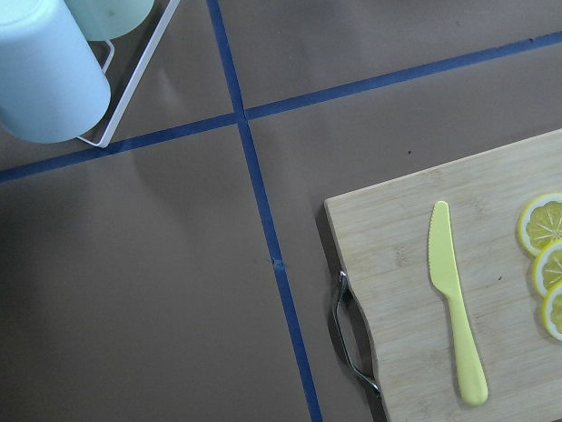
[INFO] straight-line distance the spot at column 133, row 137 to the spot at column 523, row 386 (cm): 40
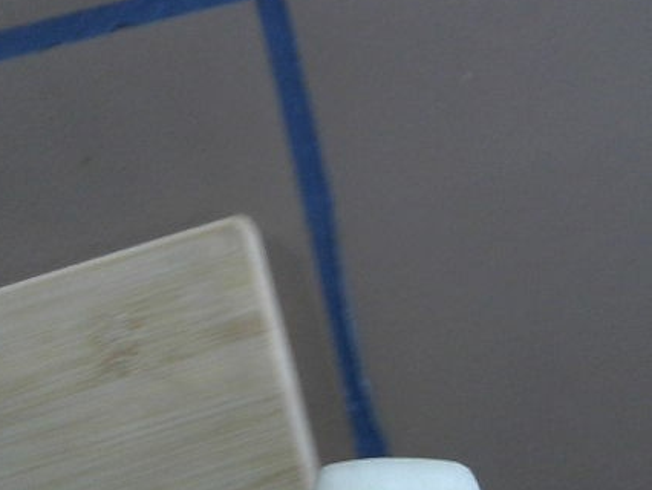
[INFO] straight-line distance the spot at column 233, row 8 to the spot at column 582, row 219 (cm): 13
